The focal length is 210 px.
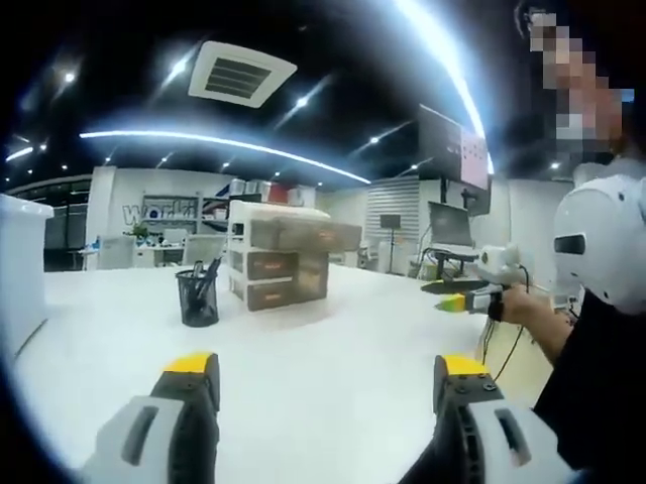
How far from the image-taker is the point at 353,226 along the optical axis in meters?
0.477

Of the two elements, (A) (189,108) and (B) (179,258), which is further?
(B) (179,258)

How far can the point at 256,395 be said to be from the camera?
0.633ft

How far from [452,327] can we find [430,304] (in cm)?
17.2

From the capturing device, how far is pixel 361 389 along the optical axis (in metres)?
0.217

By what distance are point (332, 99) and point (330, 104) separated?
0.133 metres

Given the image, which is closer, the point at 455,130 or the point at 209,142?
the point at 455,130

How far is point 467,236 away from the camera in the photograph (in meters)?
1.015

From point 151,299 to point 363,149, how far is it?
4.332 metres

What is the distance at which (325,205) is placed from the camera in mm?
6599

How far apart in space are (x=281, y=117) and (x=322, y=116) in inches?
25.46

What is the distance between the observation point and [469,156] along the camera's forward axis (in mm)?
897

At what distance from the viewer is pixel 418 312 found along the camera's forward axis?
1.613 ft

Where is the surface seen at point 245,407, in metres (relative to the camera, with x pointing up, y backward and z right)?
(-0.160, -0.170, -0.085)

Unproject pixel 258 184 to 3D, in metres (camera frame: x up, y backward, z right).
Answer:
(1.880, -5.161, -1.785)

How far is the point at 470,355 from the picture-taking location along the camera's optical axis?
26.4cm

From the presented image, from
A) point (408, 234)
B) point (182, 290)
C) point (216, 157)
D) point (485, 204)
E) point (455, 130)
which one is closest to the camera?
point (182, 290)

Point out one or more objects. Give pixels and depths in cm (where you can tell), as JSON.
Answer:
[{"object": "white desk", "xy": [334, 354], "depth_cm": 30.3}, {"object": "large white bin", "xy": [21, 267]}, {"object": "black mesh pen cup", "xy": [197, 297]}, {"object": "person", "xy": [601, 378]}]
